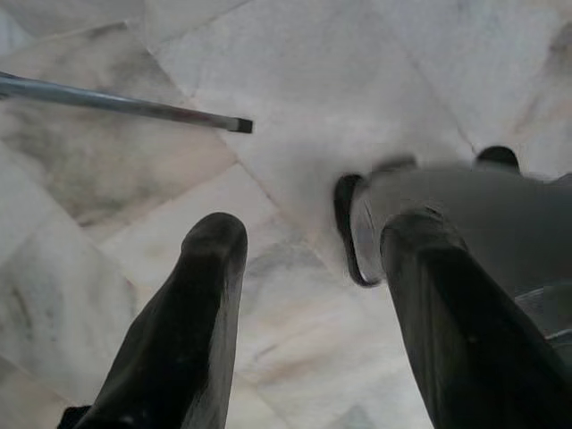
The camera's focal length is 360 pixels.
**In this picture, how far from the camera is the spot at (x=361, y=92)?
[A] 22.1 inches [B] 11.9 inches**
[A]

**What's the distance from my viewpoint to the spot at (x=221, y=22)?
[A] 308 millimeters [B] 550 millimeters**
[B]

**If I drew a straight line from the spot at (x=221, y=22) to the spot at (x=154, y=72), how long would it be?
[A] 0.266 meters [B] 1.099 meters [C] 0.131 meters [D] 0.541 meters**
[C]

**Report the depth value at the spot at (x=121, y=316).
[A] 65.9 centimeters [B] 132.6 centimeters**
[A]

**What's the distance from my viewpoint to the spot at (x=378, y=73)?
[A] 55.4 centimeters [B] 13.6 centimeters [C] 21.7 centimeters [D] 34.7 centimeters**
[A]

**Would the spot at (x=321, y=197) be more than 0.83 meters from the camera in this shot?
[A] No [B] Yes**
[A]

